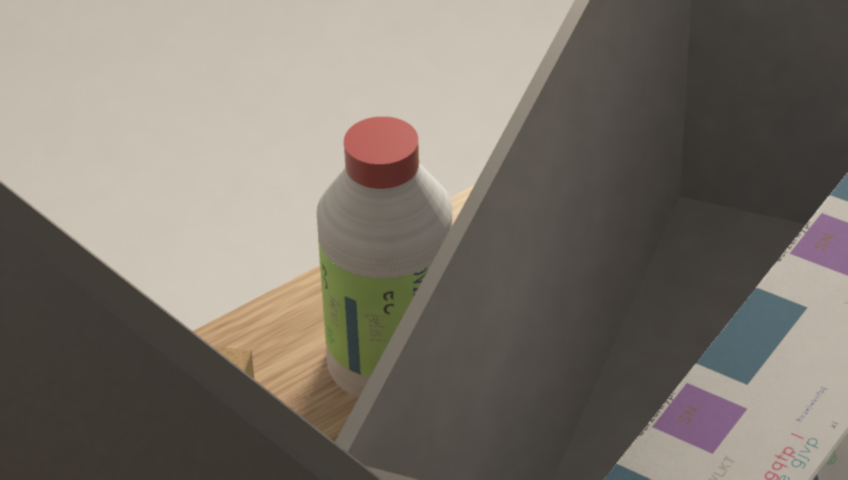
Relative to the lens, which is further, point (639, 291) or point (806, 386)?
point (639, 291)

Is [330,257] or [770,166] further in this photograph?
[770,166]

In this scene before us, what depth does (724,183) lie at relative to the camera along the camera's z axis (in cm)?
114.8

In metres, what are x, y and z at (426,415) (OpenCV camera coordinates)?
(0.001, 0.057, 0.825)

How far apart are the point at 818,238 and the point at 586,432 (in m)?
0.205

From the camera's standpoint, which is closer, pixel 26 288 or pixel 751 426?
pixel 26 288

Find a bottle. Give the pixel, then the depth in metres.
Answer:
(375,243), 1.015 metres

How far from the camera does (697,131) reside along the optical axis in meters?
1.134

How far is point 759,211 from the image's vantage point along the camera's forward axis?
3.776 ft

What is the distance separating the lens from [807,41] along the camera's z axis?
1.080m

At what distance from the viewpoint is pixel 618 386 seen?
1.072m

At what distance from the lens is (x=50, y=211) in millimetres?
2106

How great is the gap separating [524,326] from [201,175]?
1.231 meters

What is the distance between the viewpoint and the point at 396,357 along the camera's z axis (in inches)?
30.68

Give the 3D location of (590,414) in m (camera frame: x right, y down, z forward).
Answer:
(0.070, 0.073, 1.060)

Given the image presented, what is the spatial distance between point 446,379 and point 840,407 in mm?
129

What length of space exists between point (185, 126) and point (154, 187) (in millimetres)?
83

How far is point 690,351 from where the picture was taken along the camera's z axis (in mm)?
1087
